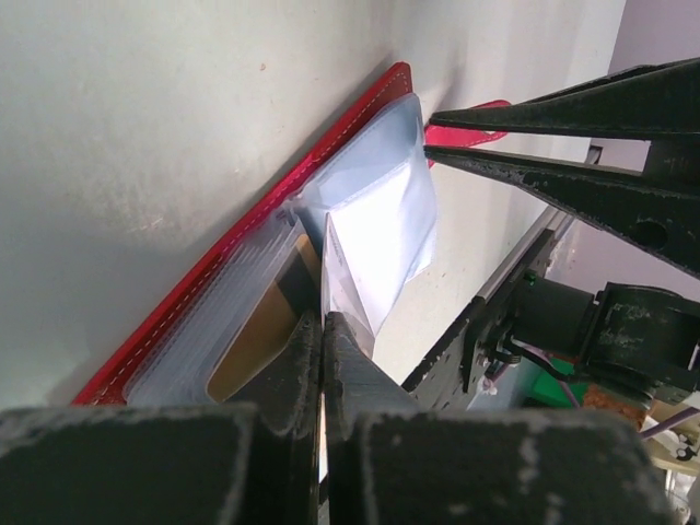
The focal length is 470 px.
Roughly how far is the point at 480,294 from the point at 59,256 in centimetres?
32.6

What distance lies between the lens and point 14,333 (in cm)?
9.3

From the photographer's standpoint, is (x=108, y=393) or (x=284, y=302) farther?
(x=284, y=302)

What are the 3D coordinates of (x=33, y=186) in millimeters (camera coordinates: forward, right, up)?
(88, -61, 15)

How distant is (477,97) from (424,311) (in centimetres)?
12.3

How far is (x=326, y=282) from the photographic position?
0.15 meters

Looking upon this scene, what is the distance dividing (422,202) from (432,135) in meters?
0.03

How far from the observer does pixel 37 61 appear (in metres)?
0.08

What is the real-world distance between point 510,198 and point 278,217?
0.26m

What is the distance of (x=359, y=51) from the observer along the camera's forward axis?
0.16 metres

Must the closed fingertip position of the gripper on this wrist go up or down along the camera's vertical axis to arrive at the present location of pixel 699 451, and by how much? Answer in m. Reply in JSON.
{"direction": "down", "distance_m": 0.328}

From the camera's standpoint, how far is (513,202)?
1.222 ft

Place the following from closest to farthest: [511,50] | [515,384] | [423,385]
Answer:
[511,50] < [423,385] < [515,384]

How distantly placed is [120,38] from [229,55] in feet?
0.09

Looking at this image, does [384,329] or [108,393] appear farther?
[384,329]

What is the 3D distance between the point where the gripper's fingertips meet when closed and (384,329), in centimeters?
10.1

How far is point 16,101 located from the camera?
8.1cm

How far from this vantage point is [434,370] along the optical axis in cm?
33.1

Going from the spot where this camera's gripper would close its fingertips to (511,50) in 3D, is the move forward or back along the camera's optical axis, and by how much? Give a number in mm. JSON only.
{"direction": "forward", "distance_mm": 119}

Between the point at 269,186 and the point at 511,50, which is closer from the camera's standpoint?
the point at 269,186

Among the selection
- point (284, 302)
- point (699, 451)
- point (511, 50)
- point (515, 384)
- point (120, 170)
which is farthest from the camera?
point (699, 451)

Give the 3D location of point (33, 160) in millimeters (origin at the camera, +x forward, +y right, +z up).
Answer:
(86, -61, 20)

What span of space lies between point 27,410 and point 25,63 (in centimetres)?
7.5

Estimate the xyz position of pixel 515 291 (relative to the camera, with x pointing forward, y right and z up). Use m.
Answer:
(0.420, 0.145, -0.026)

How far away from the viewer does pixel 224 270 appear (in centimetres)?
13.1

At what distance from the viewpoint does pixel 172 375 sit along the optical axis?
11.5cm

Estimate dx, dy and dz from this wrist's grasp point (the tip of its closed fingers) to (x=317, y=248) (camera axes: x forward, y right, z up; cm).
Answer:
(0.1, -0.2, 2.3)
